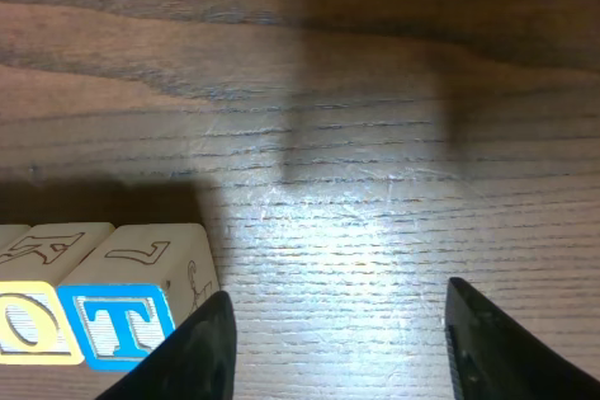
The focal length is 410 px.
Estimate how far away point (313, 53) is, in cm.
10.7
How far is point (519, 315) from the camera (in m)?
0.13
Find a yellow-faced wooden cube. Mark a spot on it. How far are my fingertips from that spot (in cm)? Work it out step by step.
Where the fingertips would meet: pixel (327, 321), depth ≈ 9.5 cm
Yellow-faced wooden cube: pixel (6, 293), depth ≈ 10.9 cm
Ahead = object depth - fingertip depth = 10.9 - 9.5 = 1.4 cm
Right of the fingertips ≈ -8.5 cm
Down from the fingertips ≈ -0.2 cm
Total distance = sqrt(ahead^2 + right^2 + down^2) = sqrt(1.4^2 + (-8.5)^2 + (-0.2)^2) = 8.6 cm
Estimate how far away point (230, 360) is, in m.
0.09
